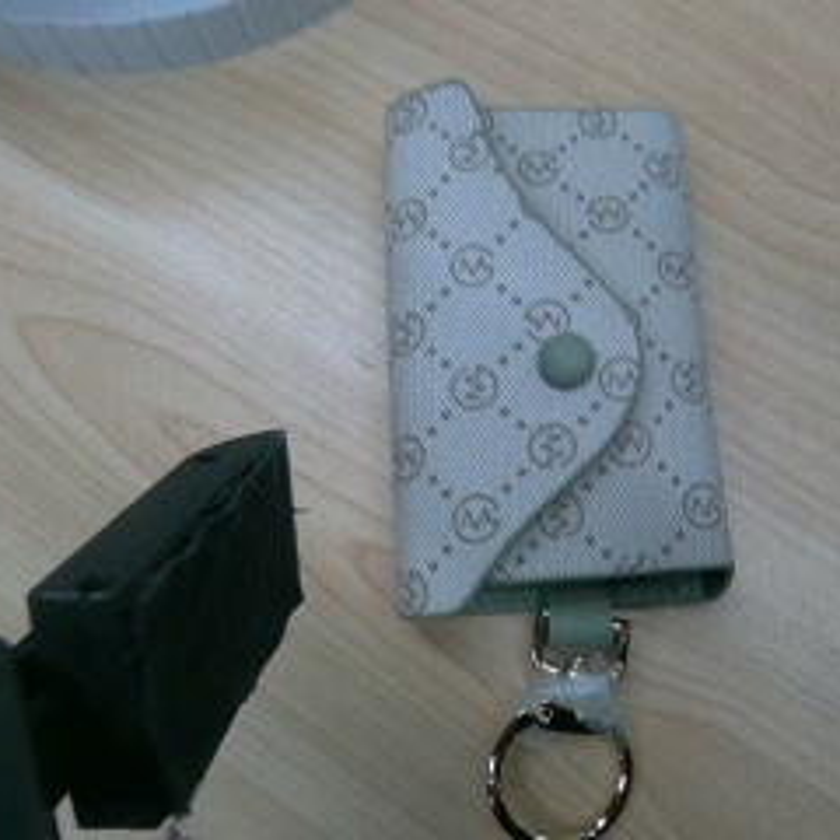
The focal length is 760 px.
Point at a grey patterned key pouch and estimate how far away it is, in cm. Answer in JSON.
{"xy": [554, 428], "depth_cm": 13.7}
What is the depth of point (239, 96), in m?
0.179
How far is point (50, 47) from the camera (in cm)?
17.2
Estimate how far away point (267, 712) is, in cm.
14.6
